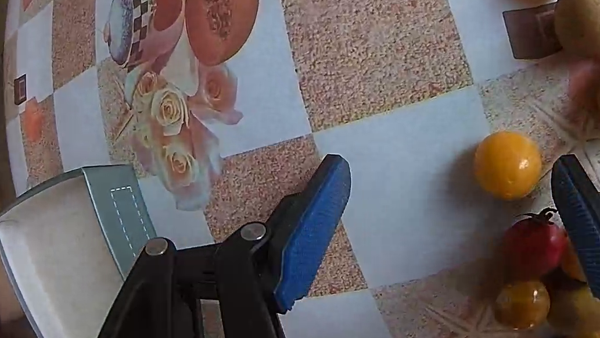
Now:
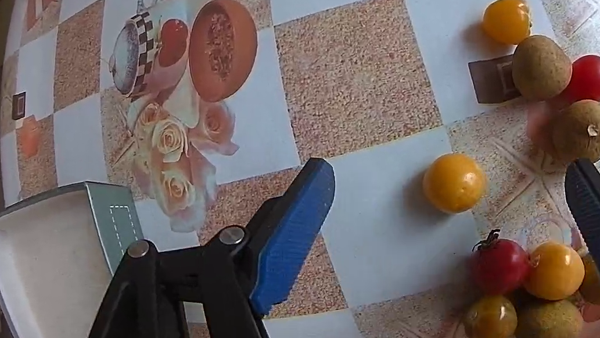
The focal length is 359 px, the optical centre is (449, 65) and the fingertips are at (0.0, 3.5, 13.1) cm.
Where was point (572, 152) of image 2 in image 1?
out of view
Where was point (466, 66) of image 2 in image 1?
[499, 15]
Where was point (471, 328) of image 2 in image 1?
[500, 313]
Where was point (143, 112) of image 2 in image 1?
[140, 82]
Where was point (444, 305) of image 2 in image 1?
[471, 284]
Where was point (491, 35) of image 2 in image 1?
out of view
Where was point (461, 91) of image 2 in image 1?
[494, 44]
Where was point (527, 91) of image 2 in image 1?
[571, 46]
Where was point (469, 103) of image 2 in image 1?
[503, 59]
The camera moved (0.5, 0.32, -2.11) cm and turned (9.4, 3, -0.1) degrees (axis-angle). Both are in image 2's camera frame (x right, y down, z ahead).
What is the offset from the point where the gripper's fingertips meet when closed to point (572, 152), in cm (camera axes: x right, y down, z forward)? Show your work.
Match in image 1: out of view, so can't triangulate
Depth by eye ≈ 13.4 cm
Right of the camera ≈ 4.9 cm
Down from the camera ≈ 3.4 cm
From the fingertips = (right, down, depth) - fingertips = (4.9, 3.4, 13.4) - (0.0, 3.5, 13.1) = (4.9, -0.1, 0.3) cm
Would the fingertips close on that exact spot? maybe
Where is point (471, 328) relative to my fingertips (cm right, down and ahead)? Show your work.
Match in image 1: (500, 313)
Lens distortion: too large to triangulate
Depth by eye ≈ 11.2 cm
Right of the camera ≈ 0.8 cm
Down from the camera ≈ 10.2 cm
From the fingertips = (right, down, depth) - fingertips = (0.8, 10.2, 11.2) - (0.0, 3.5, 13.1) = (0.8, 6.7, -1.9) cm
Would the fingertips close on that exact spot? no
